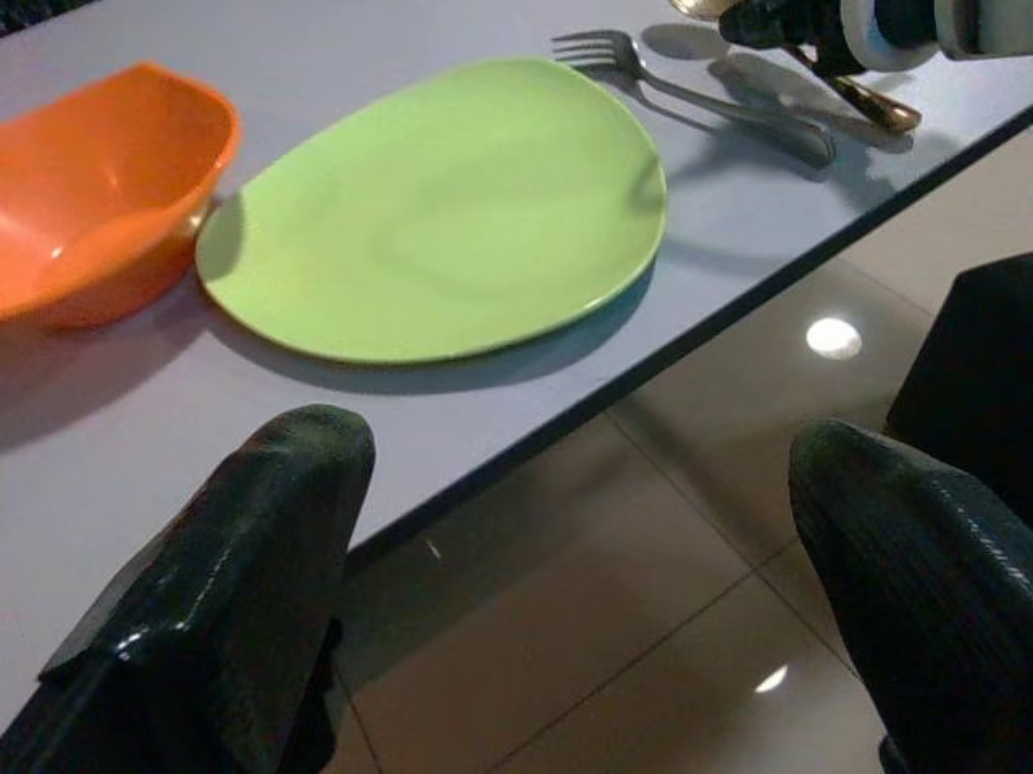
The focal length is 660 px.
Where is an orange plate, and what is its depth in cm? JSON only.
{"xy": [113, 168], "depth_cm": 35.7}
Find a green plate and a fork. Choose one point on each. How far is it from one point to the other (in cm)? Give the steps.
Green plate: at (475, 210), depth ≈ 31.6 cm
Fork: at (610, 49), depth ≈ 38.0 cm
Gap in the image plane ≈ 13.3 cm
Depth gap = 38.0 - 31.6 = 6.4 cm
Distance = √(gap in the image plane² + depth gap²) = √(13.3² + 6.4²) = 14.8 cm
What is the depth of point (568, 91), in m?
0.354
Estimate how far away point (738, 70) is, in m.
0.353
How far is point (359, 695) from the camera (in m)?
0.832
